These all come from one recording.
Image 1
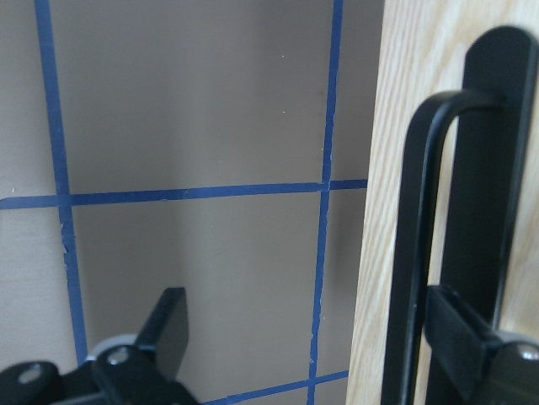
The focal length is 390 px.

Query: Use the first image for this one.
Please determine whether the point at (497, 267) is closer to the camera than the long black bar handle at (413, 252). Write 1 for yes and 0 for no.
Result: 0
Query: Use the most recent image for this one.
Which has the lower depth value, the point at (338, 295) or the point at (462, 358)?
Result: The nearer one is the point at (462, 358).
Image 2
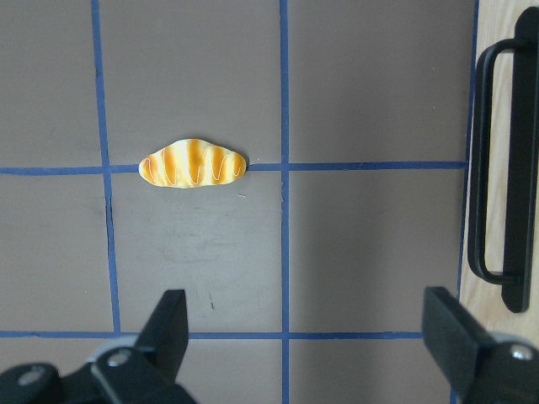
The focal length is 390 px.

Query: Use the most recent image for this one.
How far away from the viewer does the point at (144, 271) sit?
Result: About 54.6 cm from the camera.
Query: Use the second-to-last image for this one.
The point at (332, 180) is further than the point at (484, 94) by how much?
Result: 25.6 cm.
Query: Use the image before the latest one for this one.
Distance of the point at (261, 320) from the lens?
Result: The point at (261, 320) sits about 41.9 cm away.
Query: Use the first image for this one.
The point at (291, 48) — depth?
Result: Around 35.2 cm.
